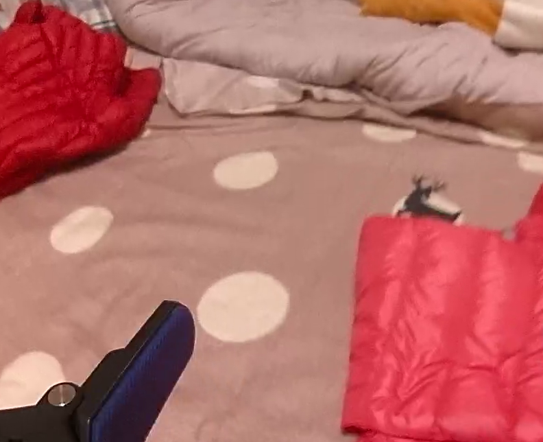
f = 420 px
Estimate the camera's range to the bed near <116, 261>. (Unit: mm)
349 mm
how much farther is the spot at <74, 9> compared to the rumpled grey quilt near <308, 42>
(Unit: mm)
119 mm
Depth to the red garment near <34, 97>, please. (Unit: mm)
452 mm
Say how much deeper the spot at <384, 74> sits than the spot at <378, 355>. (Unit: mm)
285 mm
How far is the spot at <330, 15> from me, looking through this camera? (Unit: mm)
715 mm
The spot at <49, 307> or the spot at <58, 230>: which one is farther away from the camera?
The spot at <58, 230>
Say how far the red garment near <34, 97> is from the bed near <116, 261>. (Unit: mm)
265 mm
